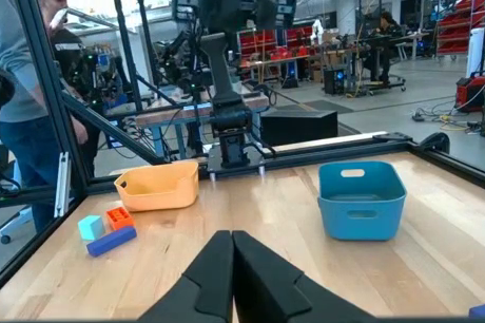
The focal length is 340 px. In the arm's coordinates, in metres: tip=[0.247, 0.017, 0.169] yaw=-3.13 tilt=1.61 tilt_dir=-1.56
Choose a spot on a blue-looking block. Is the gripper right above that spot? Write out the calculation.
Blue-looking block: at (124, 233)
Spot straight below the gripper: below the picture
Error right in the picture ≈ -0.162 m
Error up in the picture ≈ 0.386 m
Picture right, in the arm's axes = (cos(yaw), sin(yaw)) = (cos(-3.13), sin(-3.13)) = (-1.000, -0.012)
Picture up, in the arm's axes = (-sin(yaw), cos(yaw)) = (0.012, -1.000)
Move = error right · picture right + error up · picture up = -0.162 · (-1.000, -0.012) + 0.386 · (0.012, -1.000) = (0.167, -0.384) m
Target = tip + move = (0.247, 0.017) + (0.167, -0.384) = (0.414, -0.367) m
Length of the move = √(0.167² + (-0.384)²) = 0.419 m
Lined up (within 0.02 m)? 0.419 ≥ 0.02, so no
